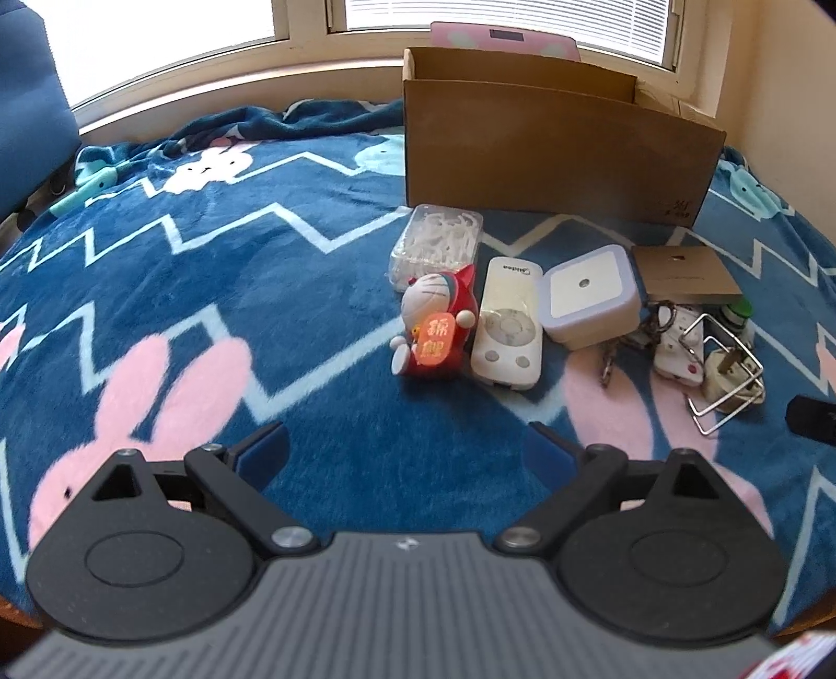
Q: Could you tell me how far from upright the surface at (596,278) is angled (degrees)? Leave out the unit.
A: 52
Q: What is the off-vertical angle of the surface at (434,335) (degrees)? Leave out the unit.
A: 64
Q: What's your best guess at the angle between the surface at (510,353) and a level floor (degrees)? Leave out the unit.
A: 3
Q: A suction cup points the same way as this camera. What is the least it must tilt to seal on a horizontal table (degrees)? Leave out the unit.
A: 42
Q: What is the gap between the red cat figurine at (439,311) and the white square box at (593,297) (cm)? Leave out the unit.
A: 4.4
